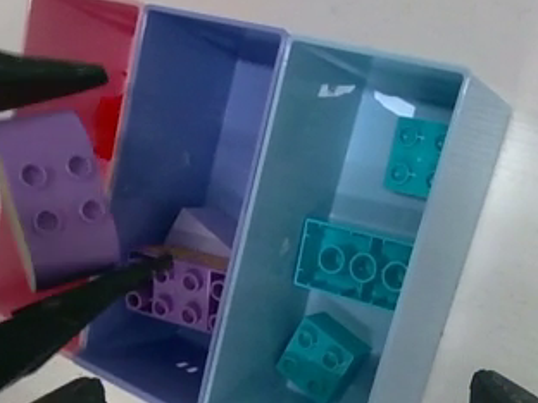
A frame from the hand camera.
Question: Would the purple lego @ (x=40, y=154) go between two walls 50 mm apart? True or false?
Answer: True.

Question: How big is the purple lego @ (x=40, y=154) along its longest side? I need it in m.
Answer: 0.06 m.

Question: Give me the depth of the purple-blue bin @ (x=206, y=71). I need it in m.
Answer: 0.33 m.

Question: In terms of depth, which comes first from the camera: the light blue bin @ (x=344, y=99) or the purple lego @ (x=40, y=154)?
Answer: The purple lego.

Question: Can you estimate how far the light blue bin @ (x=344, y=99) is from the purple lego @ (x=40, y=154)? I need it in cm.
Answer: 13 cm.

